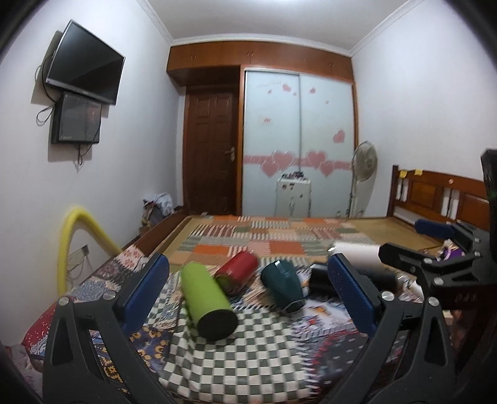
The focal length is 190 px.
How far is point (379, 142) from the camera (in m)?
1.71
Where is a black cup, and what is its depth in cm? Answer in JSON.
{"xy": [320, 276], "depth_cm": 32.5}
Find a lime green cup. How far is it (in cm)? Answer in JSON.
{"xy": [206, 300], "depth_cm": 24.5}
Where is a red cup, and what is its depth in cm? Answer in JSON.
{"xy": [237, 273], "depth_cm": 35.0}
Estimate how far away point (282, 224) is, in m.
1.35
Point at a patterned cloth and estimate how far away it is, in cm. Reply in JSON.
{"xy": [235, 357], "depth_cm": 19.7}
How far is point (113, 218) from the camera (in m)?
1.28
